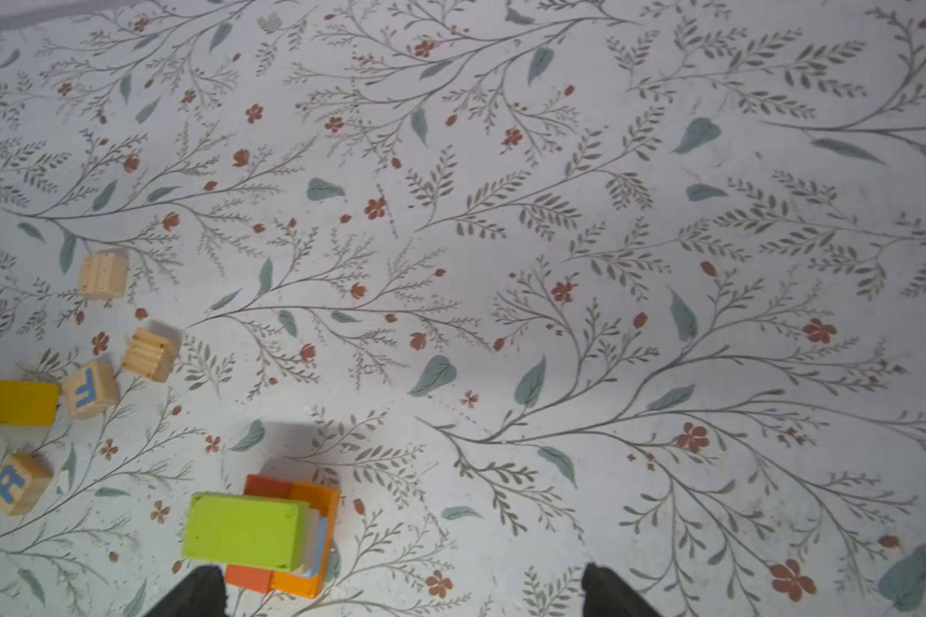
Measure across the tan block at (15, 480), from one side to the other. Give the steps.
Real span ≈ 3.4 cm
Edges: (0, 470), (39, 497)
Span in pixels = sqrt((39 - 0)^2 + (497 - 470)^2) = 47 px
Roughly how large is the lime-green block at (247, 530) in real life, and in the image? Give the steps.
Real span ≈ 6.2 cm
Edges: (187, 522), (303, 538)
Span in pixels = sqrt((303 - 187)^2 + (538 - 522)^2) = 117 px
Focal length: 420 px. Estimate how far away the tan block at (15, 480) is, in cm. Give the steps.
Depth = focal length * real span / span in pixels = 420 * 3.4 / 47 = 30.4 cm
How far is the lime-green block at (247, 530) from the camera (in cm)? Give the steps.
Depth = focal length * real span / span in pixels = 420 * 6.2 / 117 = 22.3 cm
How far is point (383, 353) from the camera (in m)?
0.279
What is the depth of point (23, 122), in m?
0.398
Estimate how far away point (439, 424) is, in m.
0.261
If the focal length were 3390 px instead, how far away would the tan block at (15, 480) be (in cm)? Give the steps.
Depth = focal length * real span / span in pixels = 3390 * 3.4 / 47 = 245.2 cm
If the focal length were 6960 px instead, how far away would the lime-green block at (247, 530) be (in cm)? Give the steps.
Depth = focal length * real span / span in pixels = 6960 * 6.2 / 117 = 368.8 cm
